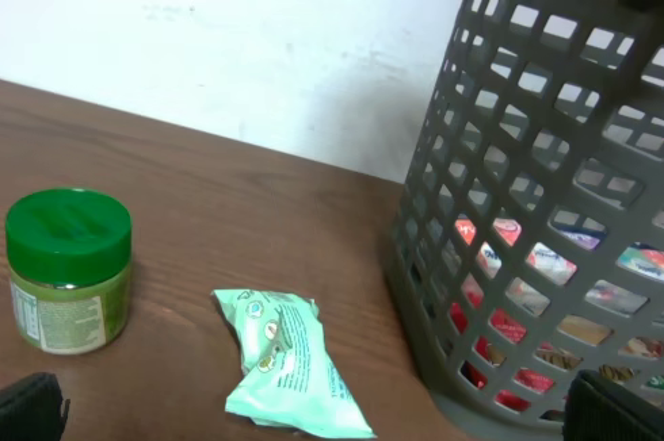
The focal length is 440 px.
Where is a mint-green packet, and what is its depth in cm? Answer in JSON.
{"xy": [290, 392], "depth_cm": 24.0}
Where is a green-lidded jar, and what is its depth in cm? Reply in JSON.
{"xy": [68, 223], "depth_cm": 24.3}
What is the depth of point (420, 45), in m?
0.524
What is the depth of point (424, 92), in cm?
55.4
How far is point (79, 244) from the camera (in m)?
0.232
